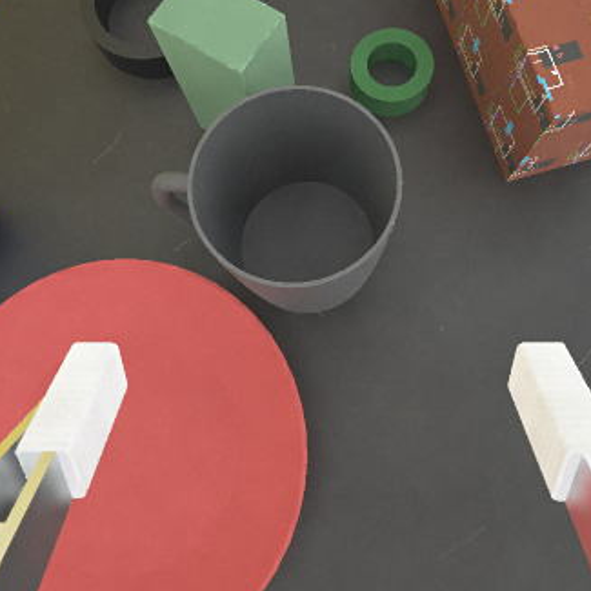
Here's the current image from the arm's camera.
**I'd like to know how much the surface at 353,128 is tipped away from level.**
approx. 89°

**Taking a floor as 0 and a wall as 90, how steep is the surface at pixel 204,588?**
approx. 32°

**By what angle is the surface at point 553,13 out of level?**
approx. 0°

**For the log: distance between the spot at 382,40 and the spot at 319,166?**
approx. 10 cm

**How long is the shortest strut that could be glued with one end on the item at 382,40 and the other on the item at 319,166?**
approx. 6 cm

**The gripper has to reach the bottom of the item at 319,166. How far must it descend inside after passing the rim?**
approx. 10 cm

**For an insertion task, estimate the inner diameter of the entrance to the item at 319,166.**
approx. 9 cm

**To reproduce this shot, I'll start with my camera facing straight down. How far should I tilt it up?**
approx. 11°

